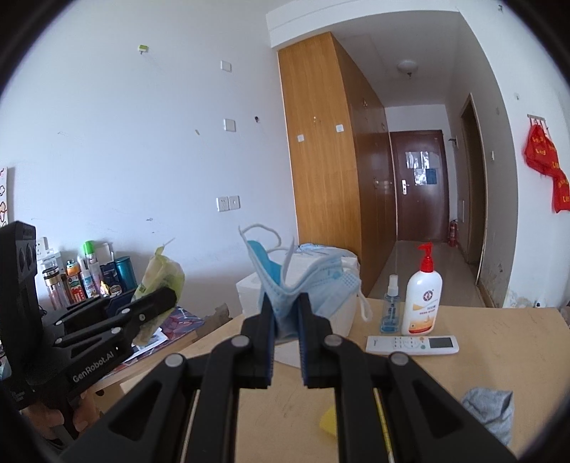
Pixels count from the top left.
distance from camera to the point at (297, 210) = 193.5 cm.
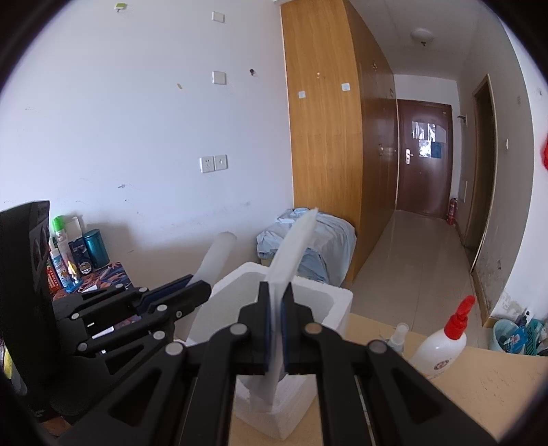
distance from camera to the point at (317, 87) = 125.1 cm.
